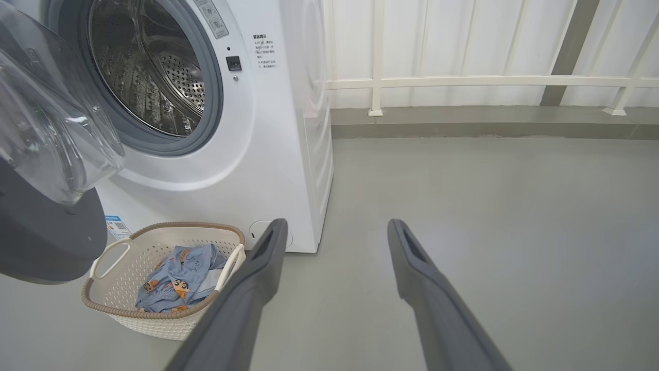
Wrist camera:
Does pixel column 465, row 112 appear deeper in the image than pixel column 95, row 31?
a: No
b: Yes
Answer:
b
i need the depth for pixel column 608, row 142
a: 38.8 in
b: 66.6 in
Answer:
a
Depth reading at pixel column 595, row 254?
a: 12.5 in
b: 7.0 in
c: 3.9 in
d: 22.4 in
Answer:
d
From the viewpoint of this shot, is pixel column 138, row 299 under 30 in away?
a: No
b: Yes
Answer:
b
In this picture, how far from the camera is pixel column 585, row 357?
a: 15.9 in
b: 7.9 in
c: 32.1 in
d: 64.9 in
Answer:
a
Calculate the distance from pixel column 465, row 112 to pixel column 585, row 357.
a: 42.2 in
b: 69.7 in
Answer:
a
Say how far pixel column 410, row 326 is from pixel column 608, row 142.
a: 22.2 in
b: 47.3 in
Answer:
b
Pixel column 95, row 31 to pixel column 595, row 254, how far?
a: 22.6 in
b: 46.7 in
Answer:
b
